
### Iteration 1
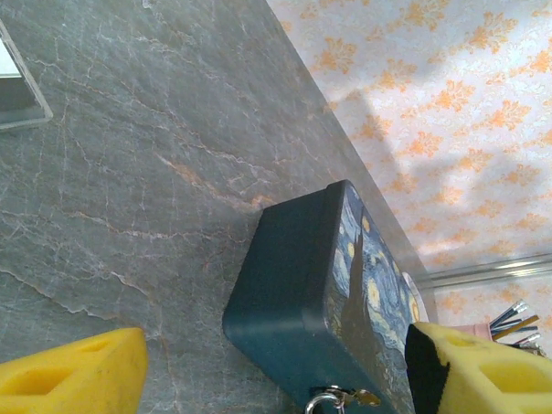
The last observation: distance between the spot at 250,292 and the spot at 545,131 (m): 0.580
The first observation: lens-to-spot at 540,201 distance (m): 0.674

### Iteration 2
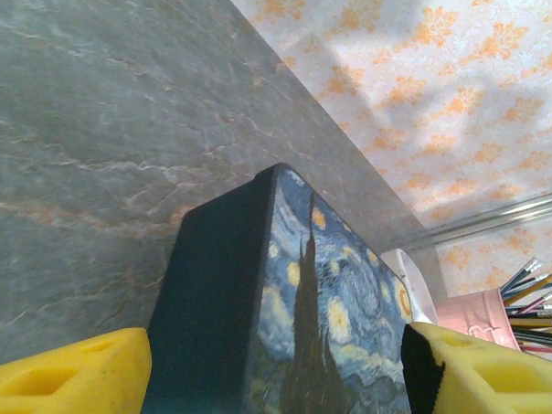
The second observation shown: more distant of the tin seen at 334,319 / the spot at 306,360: tin seen at 334,319
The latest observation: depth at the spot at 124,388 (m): 0.079

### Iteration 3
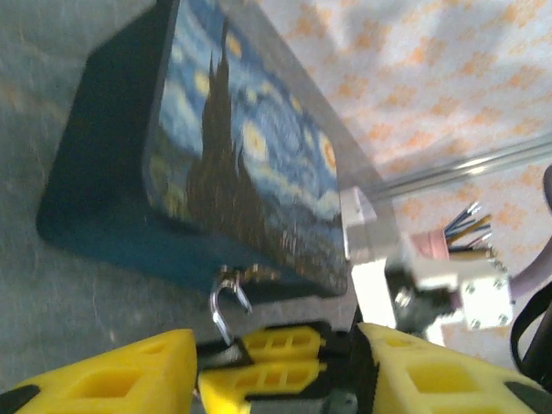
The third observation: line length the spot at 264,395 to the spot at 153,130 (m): 0.121
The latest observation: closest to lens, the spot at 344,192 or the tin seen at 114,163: tin seen at 114,163

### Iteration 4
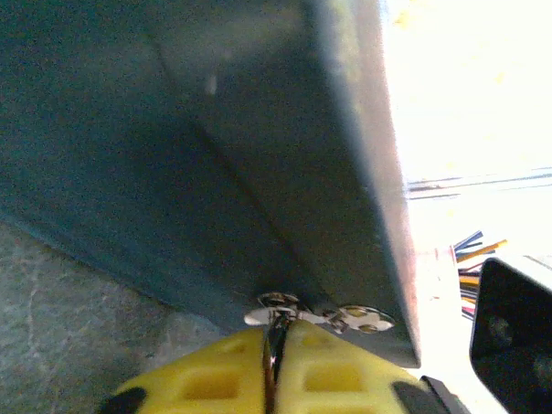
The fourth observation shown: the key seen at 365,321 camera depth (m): 0.097
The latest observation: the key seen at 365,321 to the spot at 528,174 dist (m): 0.789
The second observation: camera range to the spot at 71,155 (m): 0.177
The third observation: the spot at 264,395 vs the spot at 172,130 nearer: spot at 172,130
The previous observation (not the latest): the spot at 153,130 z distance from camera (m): 0.127
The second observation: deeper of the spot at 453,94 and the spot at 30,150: spot at 453,94
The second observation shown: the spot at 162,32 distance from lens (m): 0.269
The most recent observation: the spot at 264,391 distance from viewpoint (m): 0.063
